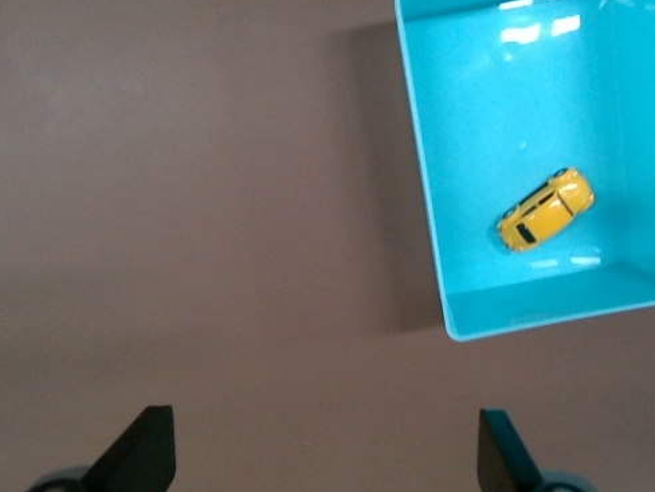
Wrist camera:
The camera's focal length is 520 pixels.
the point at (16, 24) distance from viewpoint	53.5 cm
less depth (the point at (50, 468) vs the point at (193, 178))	The point at (193, 178)
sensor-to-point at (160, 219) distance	57.5 cm
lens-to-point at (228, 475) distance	64.4 cm
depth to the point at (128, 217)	57.6 cm
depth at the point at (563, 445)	61.5 cm
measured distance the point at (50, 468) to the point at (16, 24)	50.3 cm
